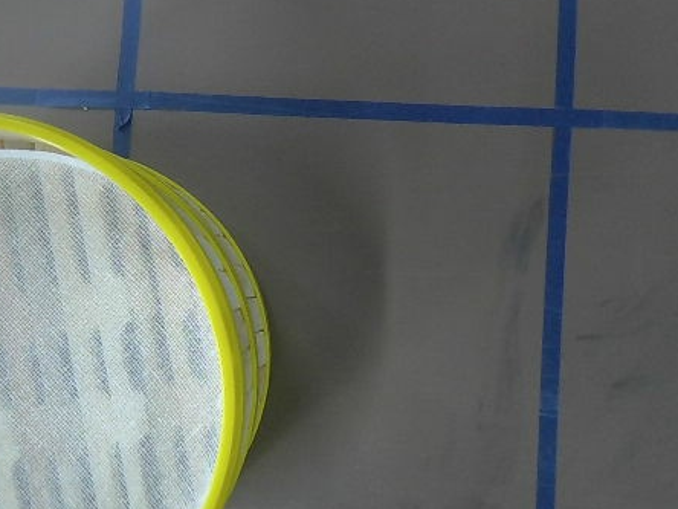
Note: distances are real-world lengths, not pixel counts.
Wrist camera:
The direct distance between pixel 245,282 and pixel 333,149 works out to 0.09 m.
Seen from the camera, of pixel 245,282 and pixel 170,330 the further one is pixel 245,282.
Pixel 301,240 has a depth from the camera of 0.38 m.
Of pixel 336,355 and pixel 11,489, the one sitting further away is pixel 336,355.
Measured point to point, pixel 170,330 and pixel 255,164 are 0.13 m apart.
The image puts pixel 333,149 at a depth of 0.39 m.
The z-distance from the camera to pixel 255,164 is 0.39 m.
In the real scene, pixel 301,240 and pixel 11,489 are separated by 0.18 m, point to point.
